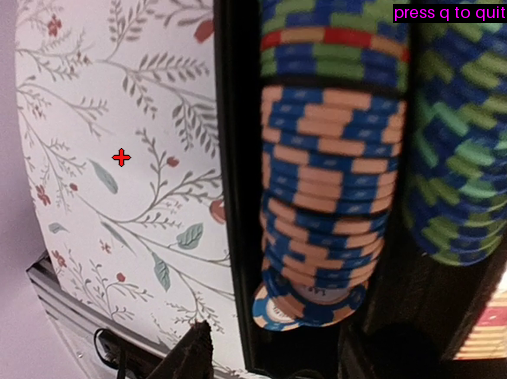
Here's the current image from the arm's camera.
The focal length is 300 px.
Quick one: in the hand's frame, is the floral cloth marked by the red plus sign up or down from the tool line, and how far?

4.1 cm up.

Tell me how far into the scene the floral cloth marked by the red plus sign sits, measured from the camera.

13.9 cm.

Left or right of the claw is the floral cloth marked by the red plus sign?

Left.

